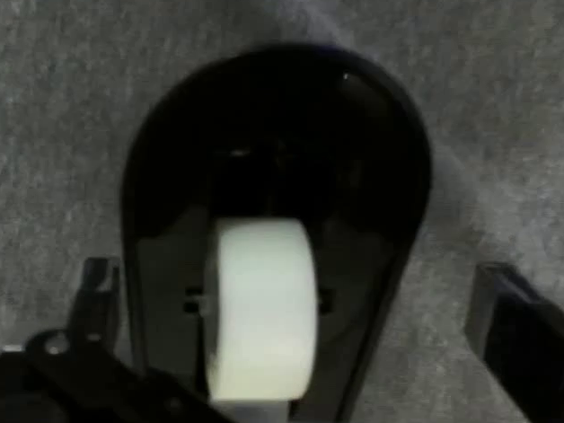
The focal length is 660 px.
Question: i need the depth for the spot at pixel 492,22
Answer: Close to 20.1 cm.

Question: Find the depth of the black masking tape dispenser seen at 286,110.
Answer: Close to 17.7 cm.

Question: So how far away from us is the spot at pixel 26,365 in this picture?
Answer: 10.5 cm, roughly.

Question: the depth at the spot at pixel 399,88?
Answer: About 19.9 cm from the camera.

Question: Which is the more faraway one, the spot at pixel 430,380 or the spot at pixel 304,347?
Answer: It would be the spot at pixel 430,380.

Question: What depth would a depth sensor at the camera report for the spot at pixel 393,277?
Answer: About 20.4 cm from the camera.

